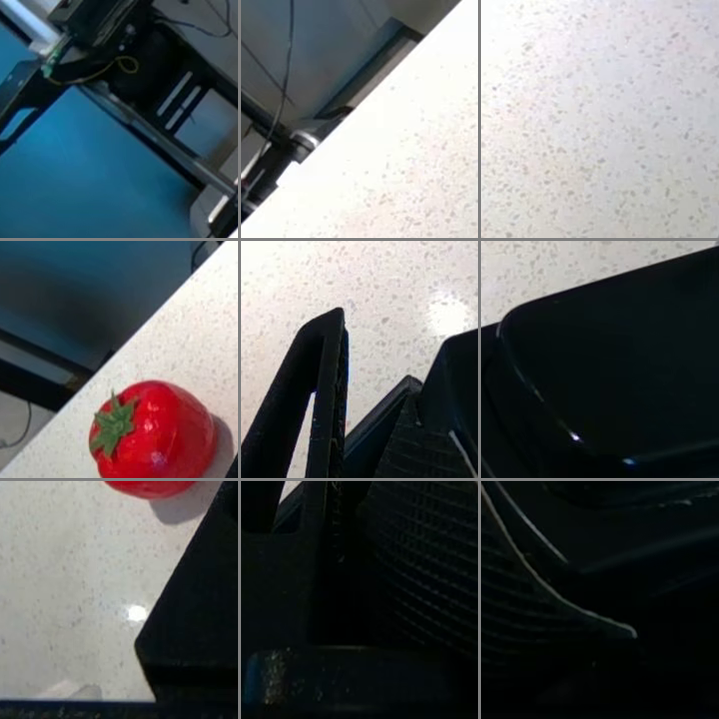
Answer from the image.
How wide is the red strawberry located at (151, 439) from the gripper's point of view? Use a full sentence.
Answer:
The red strawberry located at (151, 439) is approximately 8.1 cm in width.
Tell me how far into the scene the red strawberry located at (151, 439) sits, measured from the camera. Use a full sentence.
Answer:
The red strawberry located at (151, 439) appears at a camera distance of 40.4 cm.
